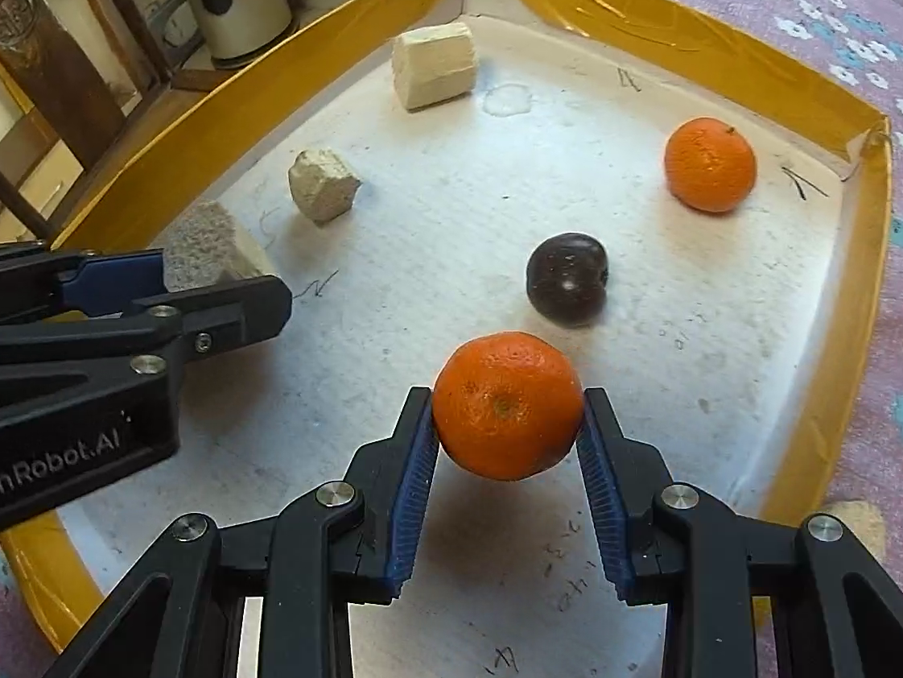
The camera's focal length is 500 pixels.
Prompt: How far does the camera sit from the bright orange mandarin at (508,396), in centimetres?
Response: about 10.3 centimetres

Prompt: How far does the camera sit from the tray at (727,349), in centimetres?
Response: about 14.8 centimetres

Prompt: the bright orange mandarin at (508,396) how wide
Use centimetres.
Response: about 3.4 centimetres

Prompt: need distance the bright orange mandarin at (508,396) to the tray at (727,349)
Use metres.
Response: about 0.086 metres

